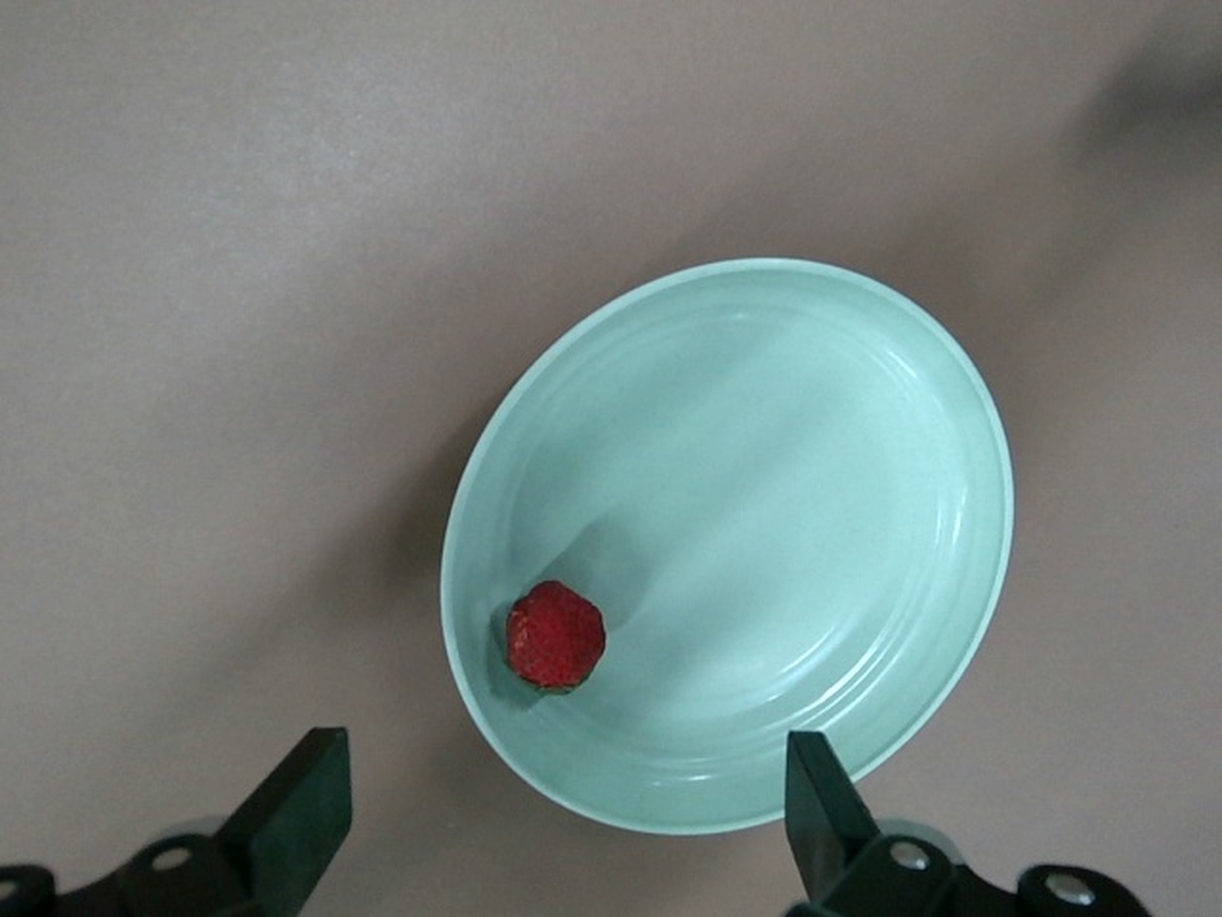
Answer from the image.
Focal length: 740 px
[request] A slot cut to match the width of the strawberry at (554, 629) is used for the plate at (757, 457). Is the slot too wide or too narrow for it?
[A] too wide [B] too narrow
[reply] [B] too narrow
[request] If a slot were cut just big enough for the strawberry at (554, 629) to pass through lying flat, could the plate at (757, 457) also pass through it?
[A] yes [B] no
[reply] [B] no
